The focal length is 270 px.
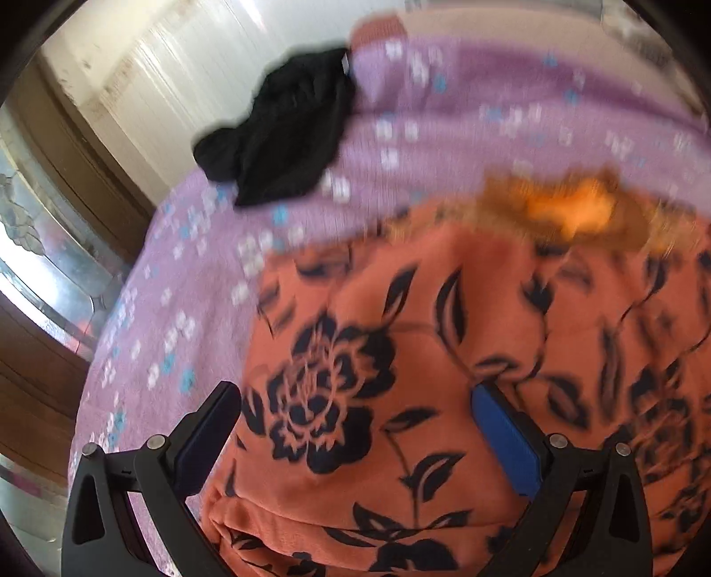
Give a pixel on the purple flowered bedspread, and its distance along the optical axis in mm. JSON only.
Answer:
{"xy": [186, 284], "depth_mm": 277}

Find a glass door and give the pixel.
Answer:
[40, 248]

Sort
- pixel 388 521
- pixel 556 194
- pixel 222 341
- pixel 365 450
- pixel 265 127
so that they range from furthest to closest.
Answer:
1. pixel 265 127
2. pixel 222 341
3. pixel 556 194
4. pixel 365 450
5. pixel 388 521

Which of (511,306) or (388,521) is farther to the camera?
(511,306)

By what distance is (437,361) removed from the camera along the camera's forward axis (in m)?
0.11

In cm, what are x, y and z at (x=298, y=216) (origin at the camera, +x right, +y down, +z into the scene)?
(-5.7, -8.9, 26.0)

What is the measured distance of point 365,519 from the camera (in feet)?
0.27

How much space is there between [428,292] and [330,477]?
3.56 inches

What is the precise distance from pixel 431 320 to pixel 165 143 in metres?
1.02

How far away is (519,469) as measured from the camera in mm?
63

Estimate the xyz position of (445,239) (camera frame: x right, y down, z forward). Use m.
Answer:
(0.042, -0.031, 0.119)

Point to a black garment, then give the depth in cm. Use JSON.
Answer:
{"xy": [284, 137], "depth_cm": 29.1}

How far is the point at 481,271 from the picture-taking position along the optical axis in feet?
0.38

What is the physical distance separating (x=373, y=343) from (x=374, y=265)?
3.9cm

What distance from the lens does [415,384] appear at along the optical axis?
0.11 m

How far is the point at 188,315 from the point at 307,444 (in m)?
0.20

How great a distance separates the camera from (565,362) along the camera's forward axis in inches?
3.71

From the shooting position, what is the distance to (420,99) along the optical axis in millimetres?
290

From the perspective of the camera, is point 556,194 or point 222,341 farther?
point 222,341

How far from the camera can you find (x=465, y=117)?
267mm
